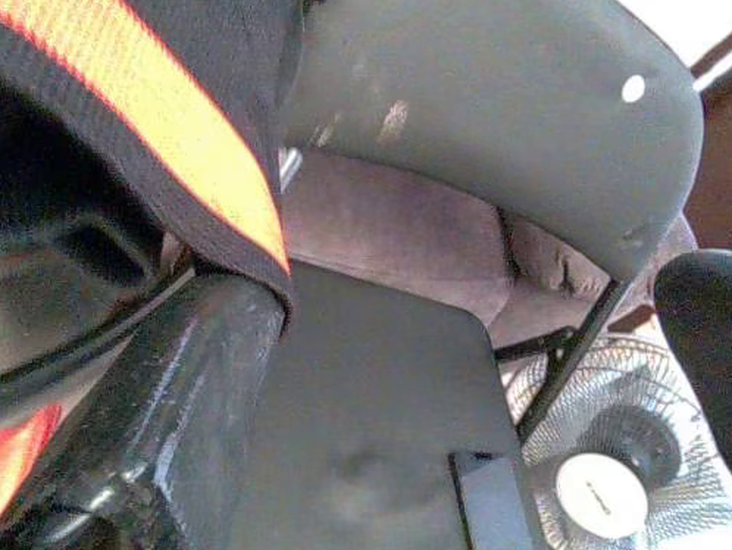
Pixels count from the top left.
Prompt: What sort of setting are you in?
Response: Indoors, in a room with seating

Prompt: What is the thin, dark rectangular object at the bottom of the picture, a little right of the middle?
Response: It looks like a smartphone.

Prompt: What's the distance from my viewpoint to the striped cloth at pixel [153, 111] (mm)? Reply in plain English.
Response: Relative to the camera, the striped cloth at pixel [153, 111] sits at a depth of 82mm.

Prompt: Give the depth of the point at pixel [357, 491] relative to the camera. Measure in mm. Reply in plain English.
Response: Seen from the camera, the point at pixel [357, 491] lies at a depth of 526mm.

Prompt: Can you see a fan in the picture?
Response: Yes, there is a fan in view.

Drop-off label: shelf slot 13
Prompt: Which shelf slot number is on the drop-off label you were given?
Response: Slot 13

